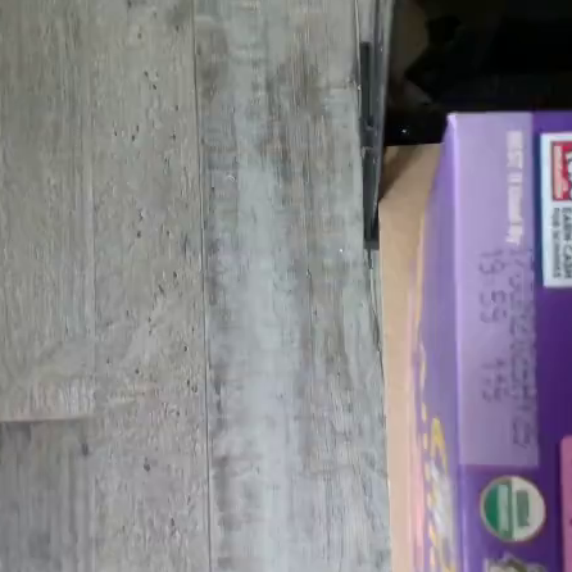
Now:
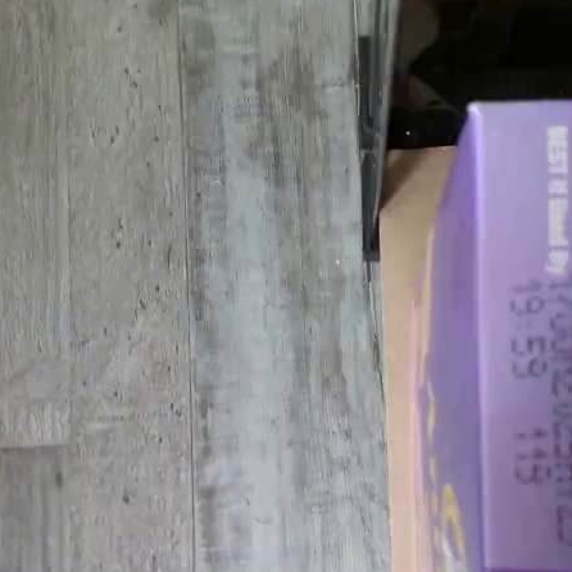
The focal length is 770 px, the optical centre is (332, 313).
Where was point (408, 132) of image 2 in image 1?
[404, 130]
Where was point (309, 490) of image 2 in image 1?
[314, 459]
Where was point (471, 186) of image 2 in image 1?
[451, 178]
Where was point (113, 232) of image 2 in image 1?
[134, 223]
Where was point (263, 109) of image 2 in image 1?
[272, 110]
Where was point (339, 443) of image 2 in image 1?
[341, 416]
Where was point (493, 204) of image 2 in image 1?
[466, 191]
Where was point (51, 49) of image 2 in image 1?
[76, 53]
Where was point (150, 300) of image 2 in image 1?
[168, 286]
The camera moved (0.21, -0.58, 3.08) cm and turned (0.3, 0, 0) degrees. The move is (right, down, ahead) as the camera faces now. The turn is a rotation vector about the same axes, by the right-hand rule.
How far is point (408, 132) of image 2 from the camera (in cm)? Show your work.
Match in image 1: (404, 130)
Lens distortion: small
Corrected for the turn = (404, 130) rotated by (-0.3, 0, 0) degrees = (404, 134)
Shift in x = 404 − 408 = -4 px, too small to triangulate
Depth by eye ≈ 29.7 cm
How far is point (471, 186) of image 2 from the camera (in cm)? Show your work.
Match in image 1: (451, 178)
Lens distortion: small
Corrected for the turn = (451, 178) rotated by (-0.3, 0, 0) degrees = (451, 182)
Shift in x = 451 − 471 = -20 px
Pixels from centre = 451 − 332 = 119 px
Depth = (focal length × move right − pixels from centre × move ahead) ÷ shift = (770 × 0.21 − 119 × 3.08) ÷ (-20) = (161.7 − 366.52) ÷ (-20) = -204.82 ÷ (-20) = 10.2 cm
